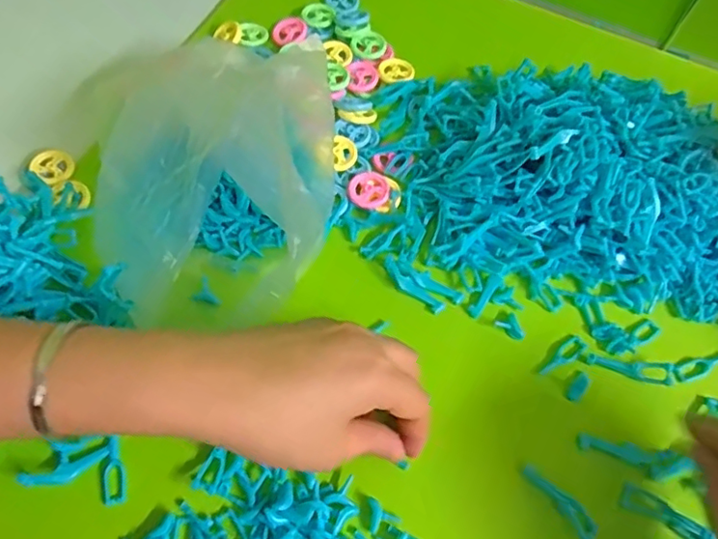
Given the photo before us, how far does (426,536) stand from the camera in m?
0.352

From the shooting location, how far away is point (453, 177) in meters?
0.407

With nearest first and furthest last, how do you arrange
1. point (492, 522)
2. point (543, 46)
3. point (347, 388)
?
point (347, 388), point (492, 522), point (543, 46)

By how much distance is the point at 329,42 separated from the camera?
46.6cm

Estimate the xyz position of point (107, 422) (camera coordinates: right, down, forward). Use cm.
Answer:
(-10.7, 6.5, 24.7)

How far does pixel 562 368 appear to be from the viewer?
14.40 inches

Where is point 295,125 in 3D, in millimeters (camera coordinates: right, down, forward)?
(-43, -99, 398)

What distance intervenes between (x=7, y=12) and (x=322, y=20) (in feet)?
0.884

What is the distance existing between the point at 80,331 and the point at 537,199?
286 mm

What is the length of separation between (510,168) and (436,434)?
0.606 ft

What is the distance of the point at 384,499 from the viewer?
0.354m

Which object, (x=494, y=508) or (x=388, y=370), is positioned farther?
(x=494, y=508)

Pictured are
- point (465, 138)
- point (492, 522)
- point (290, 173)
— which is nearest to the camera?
point (290, 173)

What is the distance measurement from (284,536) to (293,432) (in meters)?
0.082

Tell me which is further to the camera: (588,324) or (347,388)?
(588,324)

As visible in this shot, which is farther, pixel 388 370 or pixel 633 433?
pixel 633 433

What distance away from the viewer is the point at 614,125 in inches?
15.68

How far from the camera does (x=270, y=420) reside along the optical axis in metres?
0.265

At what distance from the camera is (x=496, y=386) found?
36.6 cm

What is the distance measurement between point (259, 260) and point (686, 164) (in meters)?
0.293

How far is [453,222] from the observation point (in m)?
0.398

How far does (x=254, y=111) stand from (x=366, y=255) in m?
0.141

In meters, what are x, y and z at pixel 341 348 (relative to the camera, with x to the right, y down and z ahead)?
(-0.009, 0.038, 0.280)
